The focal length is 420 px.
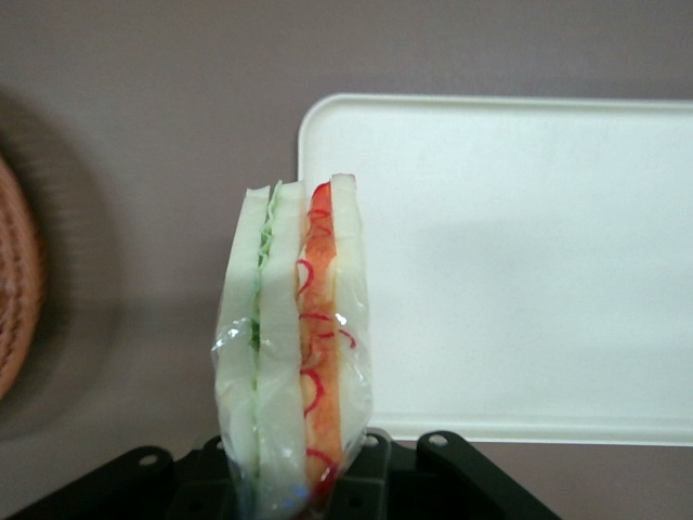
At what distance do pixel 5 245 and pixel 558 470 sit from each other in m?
0.46

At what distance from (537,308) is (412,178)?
14.6 cm

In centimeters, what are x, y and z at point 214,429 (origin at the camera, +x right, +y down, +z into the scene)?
(-11.4, 13.9, 35.4)

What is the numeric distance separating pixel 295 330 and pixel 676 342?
0.36m

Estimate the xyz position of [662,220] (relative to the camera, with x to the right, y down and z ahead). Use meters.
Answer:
(0.247, -0.036, 0.329)

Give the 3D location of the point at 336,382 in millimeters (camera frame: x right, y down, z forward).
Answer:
(-4, 32, 115)

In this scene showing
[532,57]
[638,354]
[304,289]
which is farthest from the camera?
[638,354]

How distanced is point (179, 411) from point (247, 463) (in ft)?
0.92

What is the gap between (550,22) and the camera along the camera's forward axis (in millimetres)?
313

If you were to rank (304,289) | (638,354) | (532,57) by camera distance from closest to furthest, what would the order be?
(304,289)
(532,57)
(638,354)

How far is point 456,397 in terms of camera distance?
0.35 meters

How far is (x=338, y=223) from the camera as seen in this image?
145mm

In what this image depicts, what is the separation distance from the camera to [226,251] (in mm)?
336

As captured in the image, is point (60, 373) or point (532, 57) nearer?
point (532, 57)

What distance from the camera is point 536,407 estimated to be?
0.35m

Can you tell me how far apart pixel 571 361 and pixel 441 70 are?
25.4 centimetres

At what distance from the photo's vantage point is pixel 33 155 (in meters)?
0.33

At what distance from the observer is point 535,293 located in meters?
0.34

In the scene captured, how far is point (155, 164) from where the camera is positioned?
32.8 cm

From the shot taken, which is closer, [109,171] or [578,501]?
[109,171]

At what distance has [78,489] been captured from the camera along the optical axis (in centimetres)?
9.6

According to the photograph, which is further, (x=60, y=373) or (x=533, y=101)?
(x=60, y=373)
